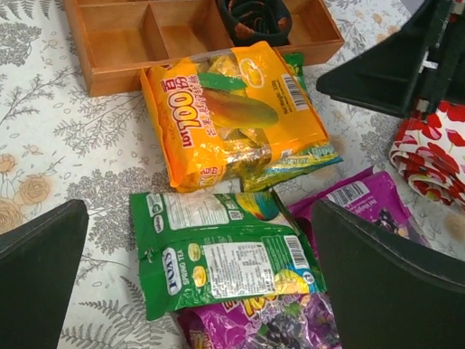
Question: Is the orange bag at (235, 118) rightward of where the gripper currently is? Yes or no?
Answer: Yes

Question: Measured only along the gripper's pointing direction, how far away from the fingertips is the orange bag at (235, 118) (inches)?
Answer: 8.0

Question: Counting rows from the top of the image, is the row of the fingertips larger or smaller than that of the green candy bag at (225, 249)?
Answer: Smaller

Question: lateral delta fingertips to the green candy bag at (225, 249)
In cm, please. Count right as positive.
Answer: 1.9

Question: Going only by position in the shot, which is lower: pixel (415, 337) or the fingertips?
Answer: Pixel (415, 337)

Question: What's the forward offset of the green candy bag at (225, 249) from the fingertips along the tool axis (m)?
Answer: 0.079

